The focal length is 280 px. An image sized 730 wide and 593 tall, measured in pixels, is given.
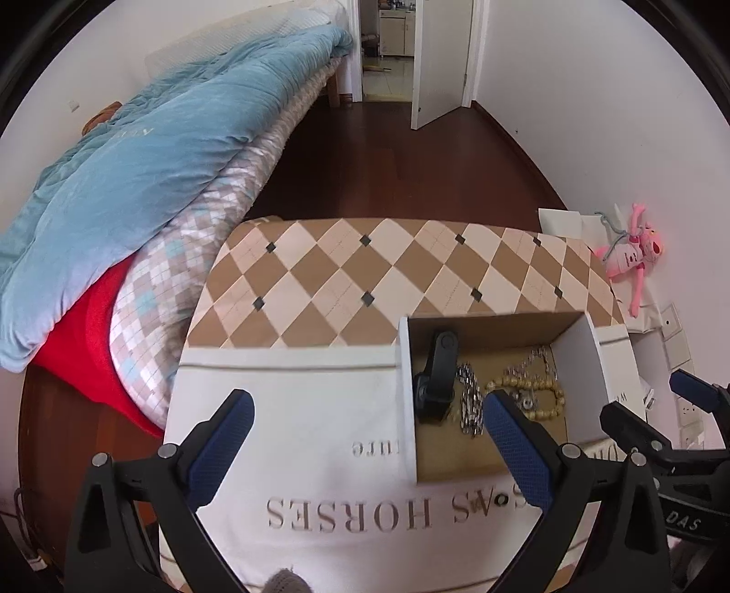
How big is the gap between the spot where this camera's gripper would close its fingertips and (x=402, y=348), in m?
0.067

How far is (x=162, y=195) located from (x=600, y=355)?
545 millimetres

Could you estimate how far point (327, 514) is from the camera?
0.626ft

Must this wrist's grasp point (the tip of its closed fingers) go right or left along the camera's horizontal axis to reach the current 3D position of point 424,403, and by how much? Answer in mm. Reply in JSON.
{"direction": "right", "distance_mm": 45}

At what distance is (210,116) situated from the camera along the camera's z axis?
1.079 feet

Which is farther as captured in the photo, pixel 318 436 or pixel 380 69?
pixel 380 69

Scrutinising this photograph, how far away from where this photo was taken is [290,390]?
0.817ft

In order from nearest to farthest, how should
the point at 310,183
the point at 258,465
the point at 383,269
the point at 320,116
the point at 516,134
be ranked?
the point at 258,465 → the point at 383,269 → the point at 310,183 → the point at 516,134 → the point at 320,116

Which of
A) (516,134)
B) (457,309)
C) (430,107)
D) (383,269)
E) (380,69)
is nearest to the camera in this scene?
(457,309)

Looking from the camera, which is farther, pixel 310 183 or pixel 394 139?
pixel 394 139

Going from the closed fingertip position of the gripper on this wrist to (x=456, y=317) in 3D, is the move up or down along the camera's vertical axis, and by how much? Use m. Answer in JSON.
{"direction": "up", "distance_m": 0.029}

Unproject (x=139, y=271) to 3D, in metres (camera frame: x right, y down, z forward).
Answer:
(-0.308, -0.052, 0.283)

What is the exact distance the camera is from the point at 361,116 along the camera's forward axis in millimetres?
1558

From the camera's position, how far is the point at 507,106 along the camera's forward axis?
1.229 meters

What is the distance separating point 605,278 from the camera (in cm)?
30.9

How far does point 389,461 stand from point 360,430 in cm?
3.8

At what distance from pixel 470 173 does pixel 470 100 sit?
114.8 cm

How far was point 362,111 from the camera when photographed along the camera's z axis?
1601 millimetres

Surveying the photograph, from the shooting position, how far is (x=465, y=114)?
1.619 meters

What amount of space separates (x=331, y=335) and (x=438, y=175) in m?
1.159

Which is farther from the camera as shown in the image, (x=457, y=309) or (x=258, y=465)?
(x=457, y=309)

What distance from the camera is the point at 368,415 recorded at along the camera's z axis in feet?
0.776

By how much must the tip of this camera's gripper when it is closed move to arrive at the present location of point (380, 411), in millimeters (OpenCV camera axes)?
(12, 55, 108)

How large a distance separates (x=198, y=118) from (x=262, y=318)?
0.359m

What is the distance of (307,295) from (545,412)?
0.278 m

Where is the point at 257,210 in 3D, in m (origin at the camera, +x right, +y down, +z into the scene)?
(-0.464, -0.419, 1.064)

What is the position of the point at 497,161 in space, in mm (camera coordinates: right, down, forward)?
(719, -819, 1265)
